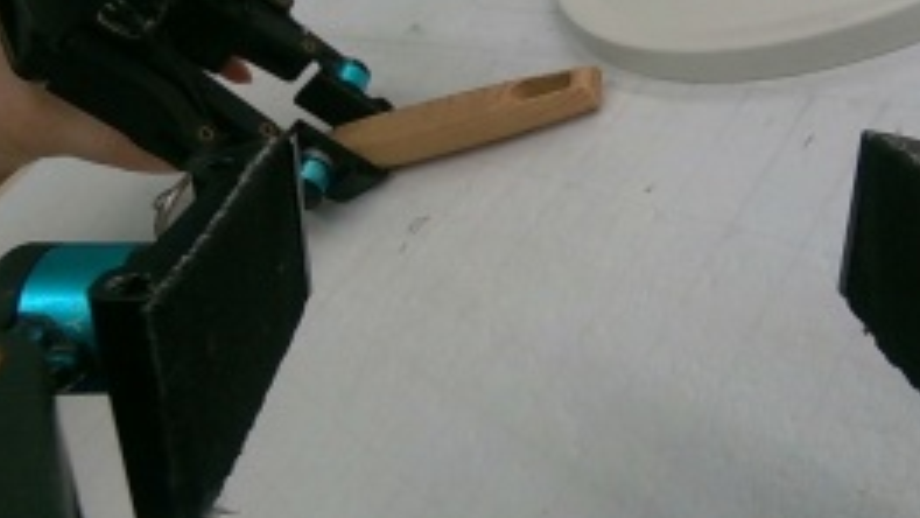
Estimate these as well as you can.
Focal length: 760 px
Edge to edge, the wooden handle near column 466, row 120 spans 1.9 cm.
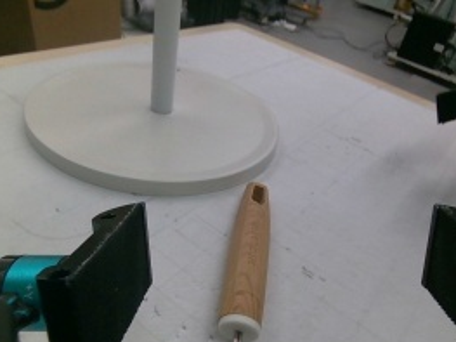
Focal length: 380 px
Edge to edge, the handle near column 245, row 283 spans 2.1 cm.
